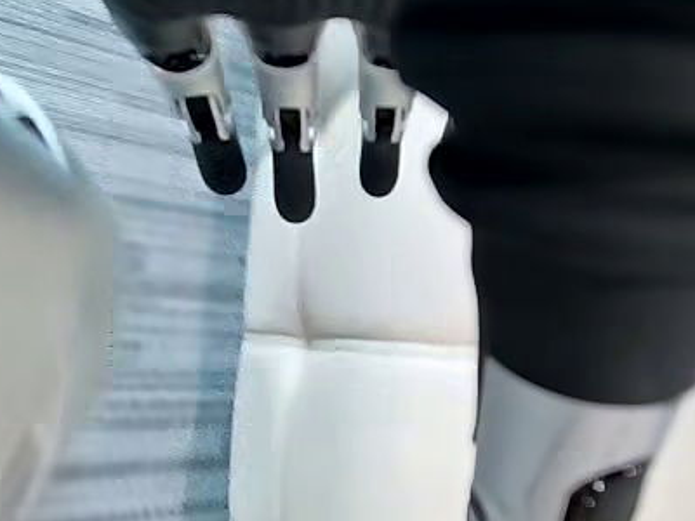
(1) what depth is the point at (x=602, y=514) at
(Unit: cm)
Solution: Estimated at 7.0 cm.
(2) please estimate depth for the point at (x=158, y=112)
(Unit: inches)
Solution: It's about 25.4 in away.
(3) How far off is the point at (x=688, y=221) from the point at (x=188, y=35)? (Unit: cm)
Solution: Just about 9.3 cm.
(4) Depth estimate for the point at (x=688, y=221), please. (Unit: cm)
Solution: 5.1 cm.
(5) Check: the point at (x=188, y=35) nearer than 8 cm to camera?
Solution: No
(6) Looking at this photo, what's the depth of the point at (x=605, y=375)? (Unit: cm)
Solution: Maybe 5.9 cm.
